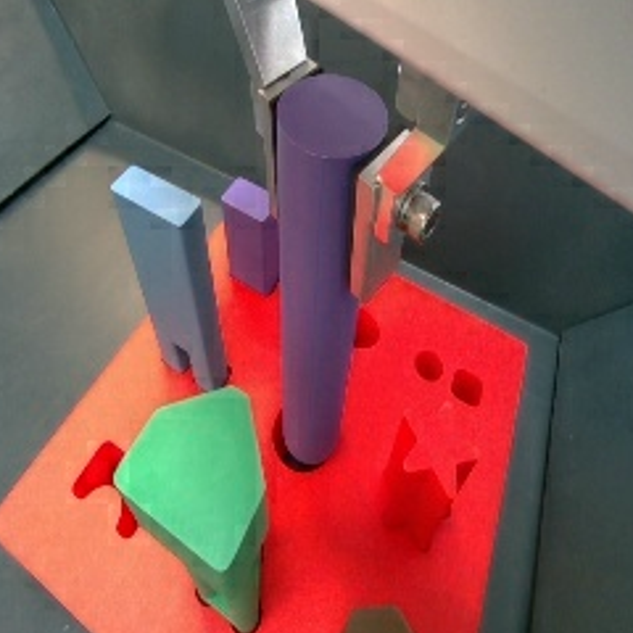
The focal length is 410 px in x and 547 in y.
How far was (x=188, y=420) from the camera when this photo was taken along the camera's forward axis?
126 mm

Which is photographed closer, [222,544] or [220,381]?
[222,544]

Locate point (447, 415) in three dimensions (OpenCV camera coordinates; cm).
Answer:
(6.0, 3.4, 18.9)

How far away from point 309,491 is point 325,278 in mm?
112

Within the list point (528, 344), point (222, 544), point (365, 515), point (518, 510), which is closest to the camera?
point (222, 544)

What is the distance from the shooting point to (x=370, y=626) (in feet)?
0.48

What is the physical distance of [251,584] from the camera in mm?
156

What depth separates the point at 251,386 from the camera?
0.25 metres

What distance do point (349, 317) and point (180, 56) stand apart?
1.092 ft

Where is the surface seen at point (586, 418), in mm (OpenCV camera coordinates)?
(184, 52, 280)

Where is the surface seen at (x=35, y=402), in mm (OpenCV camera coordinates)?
(-203, 46, 292)

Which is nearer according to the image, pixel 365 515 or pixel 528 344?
pixel 365 515

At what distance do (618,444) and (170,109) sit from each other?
44.4 centimetres

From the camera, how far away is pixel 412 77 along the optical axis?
0.365ft

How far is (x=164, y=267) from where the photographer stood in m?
0.19

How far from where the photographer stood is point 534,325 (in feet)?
1.14

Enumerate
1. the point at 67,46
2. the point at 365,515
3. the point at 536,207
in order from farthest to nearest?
the point at 67,46 → the point at 536,207 → the point at 365,515

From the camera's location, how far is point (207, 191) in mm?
415

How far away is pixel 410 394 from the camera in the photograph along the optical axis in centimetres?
25.4

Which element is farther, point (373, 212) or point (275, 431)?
point (275, 431)

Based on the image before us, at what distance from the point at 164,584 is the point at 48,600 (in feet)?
0.31

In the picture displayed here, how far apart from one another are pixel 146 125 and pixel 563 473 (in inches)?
18.22

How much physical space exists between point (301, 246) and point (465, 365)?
16.9cm
